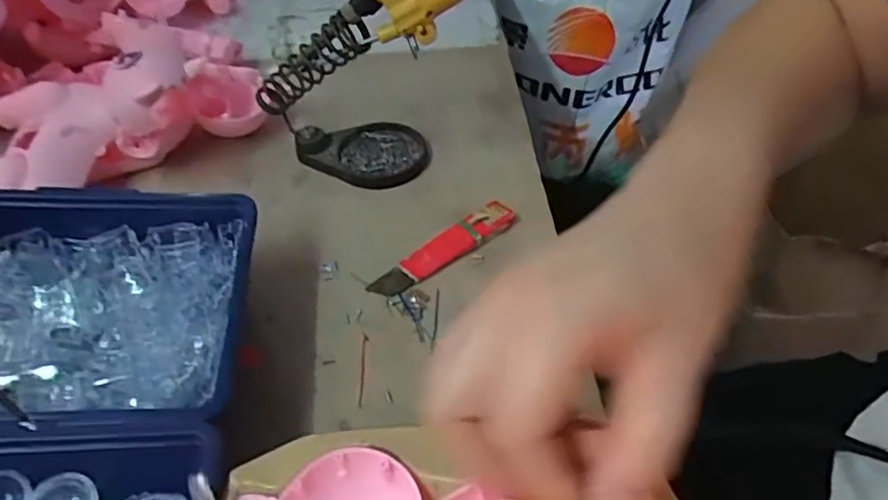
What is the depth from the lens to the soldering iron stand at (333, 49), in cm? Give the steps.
Opposite edges: (311, 35), (414, 178)
Physical size across the view ≈ 11.9 cm
Apparent size = √((414 - 311)² + (178 - 35)²) = 176 px
Focal length ≈ 630 px
Depth = focal length × physical size / apparent size = 630 × 11.9 / 176 = 42.6 cm
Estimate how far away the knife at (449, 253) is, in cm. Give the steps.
Opposite edges: (373, 293), (511, 208)
Physical size across the view ≈ 10.1 cm
Apparent size = √((511 - 373)² + (293 - 208)²) = 162 px
Depth = focal length × physical size / apparent size = 630 × 10.1 / 162 = 39.3 cm
